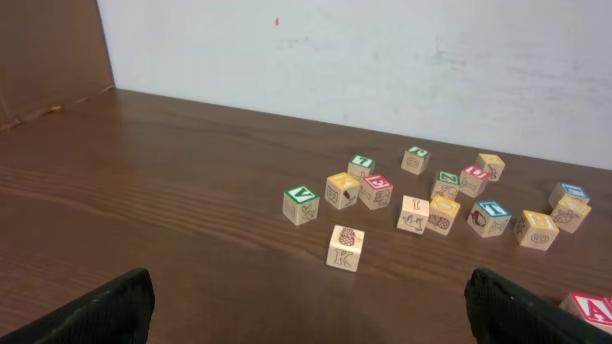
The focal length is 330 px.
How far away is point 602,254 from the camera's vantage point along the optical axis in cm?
36.9

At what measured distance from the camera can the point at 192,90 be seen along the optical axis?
25.74 inches

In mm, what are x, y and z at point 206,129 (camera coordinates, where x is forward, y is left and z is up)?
(553, 169, 72)

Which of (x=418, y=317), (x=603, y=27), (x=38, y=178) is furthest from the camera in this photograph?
(x=603, y=27)

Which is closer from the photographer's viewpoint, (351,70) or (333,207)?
(333,207)

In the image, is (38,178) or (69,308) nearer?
(69,308)

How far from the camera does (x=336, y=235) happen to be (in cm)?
31.4

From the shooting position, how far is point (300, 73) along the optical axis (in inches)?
23.25

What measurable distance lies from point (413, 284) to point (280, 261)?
0.13 meters

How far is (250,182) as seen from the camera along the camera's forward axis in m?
0.43

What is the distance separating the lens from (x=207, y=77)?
633 mm

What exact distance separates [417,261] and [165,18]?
589 millimetres

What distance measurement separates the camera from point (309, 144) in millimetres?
538

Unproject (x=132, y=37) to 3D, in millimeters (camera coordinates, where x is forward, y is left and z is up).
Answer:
(625, 336, 260)

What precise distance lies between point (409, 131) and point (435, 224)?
10.60 inches

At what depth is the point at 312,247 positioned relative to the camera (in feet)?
1.11

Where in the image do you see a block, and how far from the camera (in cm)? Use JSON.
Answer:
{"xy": [590, 307], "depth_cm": 26.7}

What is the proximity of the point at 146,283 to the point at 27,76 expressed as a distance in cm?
61.3
